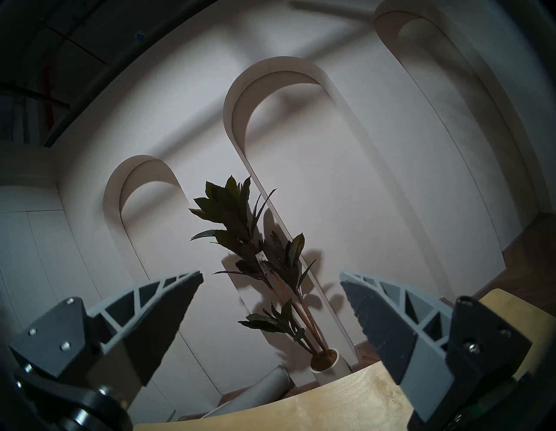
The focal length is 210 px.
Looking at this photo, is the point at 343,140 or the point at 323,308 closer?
the point at 323,308

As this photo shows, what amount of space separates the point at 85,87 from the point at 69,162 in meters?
0.733

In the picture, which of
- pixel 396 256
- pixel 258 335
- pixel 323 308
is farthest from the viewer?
pixel 258 335

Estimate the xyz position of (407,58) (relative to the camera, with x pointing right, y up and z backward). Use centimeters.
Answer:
(106.7, 123.0, -141.0)

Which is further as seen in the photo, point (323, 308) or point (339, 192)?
point (339, 192)

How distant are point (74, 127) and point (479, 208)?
347.1 centimetres

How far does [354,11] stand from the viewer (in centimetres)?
127.6

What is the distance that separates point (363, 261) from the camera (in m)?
1.508

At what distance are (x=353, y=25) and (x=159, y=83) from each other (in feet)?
5.045

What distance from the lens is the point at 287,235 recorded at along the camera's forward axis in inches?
58.26

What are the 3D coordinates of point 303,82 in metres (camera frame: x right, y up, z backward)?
(0.238, 1.006, -1.535)

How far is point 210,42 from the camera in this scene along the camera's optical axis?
1.456 metres

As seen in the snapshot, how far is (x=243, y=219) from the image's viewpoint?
4.108 ft

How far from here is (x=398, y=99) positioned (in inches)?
49.58

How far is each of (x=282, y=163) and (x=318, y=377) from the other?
1.471 m

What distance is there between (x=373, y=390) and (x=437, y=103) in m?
1.906

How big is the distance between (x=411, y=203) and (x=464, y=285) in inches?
27.56

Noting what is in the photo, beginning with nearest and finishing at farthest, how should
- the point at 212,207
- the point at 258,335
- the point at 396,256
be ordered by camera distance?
1. the point at 212,207
2. the point at 396,256
3. the point at 258,335

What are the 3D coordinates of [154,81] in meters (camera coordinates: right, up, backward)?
(-0.954, 1.072, -1.535)

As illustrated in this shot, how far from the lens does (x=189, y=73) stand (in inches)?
58.52

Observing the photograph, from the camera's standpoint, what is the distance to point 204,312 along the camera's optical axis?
5.602 feet

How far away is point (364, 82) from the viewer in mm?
1293
